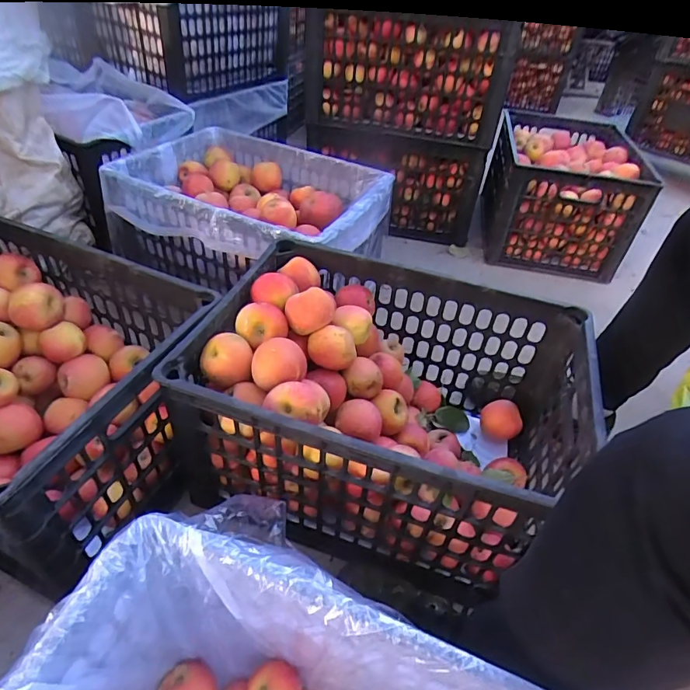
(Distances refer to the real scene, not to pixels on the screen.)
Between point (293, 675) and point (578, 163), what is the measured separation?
1.384 m

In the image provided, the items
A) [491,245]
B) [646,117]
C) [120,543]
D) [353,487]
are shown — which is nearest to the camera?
[120,543]

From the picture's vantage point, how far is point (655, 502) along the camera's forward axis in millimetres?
245

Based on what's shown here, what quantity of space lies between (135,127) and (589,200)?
44.01 inches

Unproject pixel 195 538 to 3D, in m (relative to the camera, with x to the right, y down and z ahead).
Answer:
(-0.120, 0.156, 0.365)

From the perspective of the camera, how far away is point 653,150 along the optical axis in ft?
5.360

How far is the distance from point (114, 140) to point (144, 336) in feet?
1.977

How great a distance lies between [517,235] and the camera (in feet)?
3.983

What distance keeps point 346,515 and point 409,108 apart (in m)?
0.982

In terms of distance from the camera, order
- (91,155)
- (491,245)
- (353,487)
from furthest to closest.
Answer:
1. (491,245)
2. (91,155)
3. (353,487)

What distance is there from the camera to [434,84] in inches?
41.70

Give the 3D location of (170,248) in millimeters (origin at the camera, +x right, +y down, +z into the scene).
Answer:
(-358, -198, 930)

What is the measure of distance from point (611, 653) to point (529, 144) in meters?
1.329

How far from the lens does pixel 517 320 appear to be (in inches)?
26.94

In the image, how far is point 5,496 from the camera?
38.5 cm

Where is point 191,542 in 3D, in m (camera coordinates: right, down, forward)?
(-0.123, 0.158, 0.363)

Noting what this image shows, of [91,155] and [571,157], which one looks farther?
[571,157]

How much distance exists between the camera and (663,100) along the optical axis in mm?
1603

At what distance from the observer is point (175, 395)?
0.506 m

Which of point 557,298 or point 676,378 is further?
point 557,298

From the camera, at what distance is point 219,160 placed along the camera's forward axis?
1.130 m

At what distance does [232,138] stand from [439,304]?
723mm

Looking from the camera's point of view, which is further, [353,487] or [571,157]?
[571,157]
